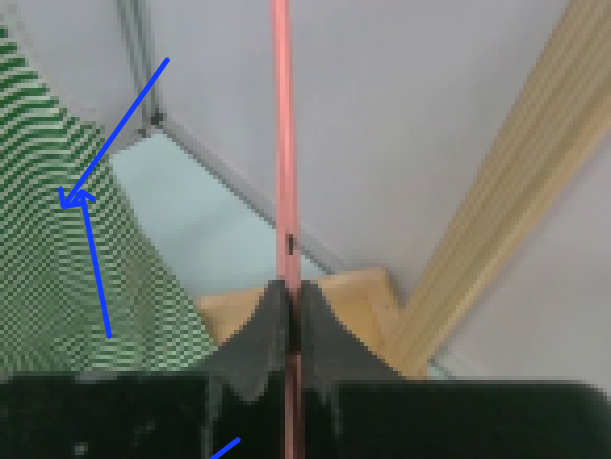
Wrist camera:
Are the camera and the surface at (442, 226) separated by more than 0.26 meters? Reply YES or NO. YES.
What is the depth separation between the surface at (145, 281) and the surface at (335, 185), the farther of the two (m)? Around 0.115 meters deeper.
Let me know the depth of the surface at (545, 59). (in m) Around 0.231 meters.
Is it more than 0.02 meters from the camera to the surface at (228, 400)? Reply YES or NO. YES.
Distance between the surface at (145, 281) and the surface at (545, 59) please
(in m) ~0.367 meters
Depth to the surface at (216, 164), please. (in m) 0.736 meters.
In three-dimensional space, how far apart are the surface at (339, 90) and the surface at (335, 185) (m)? Approximately 0.125 meters.
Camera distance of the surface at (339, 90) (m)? I'd say 0.466 meters.
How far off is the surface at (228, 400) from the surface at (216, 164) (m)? Around 0.718 meters.
